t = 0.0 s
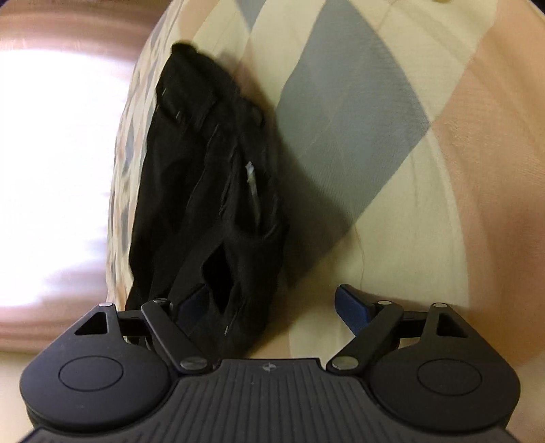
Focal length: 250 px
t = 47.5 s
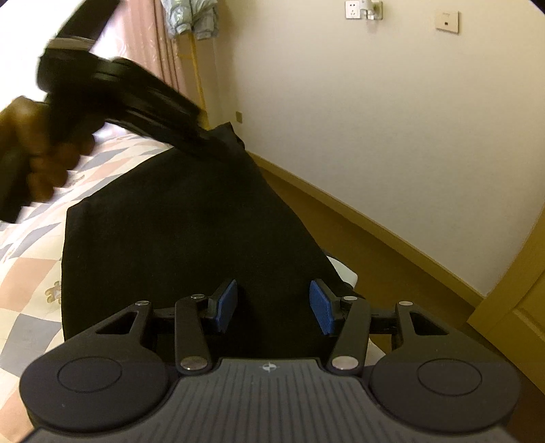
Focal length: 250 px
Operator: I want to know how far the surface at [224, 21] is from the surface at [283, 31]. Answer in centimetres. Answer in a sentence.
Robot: The vector from the surface at [224, 21] to the surface at [283, 31] has a length of 59.3 centimetres.
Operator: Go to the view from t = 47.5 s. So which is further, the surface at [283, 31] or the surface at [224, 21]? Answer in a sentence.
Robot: Comparing the surface at [224, 21] and the surface at [283, 31], the more distant object is the surface at [224, 21].
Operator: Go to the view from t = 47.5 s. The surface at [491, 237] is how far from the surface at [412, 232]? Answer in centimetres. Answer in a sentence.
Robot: The surface at [412, 232] and the surface at [491, 237] are 38.1 centimetres apart.
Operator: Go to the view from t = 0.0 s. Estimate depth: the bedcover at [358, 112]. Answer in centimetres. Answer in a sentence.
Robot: The bedcover at [358, 112] appears at a camera distance of 12.2 centimetres.
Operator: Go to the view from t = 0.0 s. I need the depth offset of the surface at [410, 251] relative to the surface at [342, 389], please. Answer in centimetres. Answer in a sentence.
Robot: The offset in depth of the surface at [410, 251] relative to the surface at [342, 389] is 5.1 centimetres.
